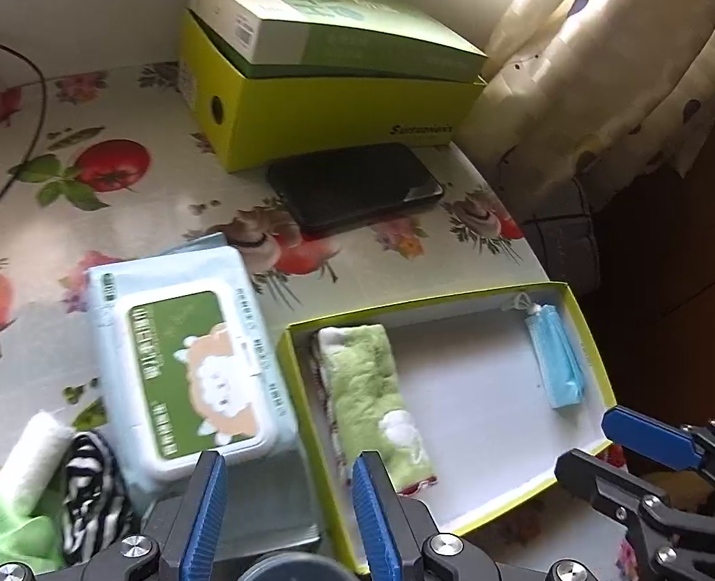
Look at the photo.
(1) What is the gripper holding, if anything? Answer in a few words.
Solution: Nothing
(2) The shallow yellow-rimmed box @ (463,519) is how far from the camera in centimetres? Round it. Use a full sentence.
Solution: From where the picture was taken, the shallow yellow-rimmed box @ (463,519) is about 26 cm away.
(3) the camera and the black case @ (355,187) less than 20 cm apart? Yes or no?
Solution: No
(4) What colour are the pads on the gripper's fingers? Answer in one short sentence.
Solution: The pads on the gripper's fingers are blue.
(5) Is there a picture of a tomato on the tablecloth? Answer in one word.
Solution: Yes
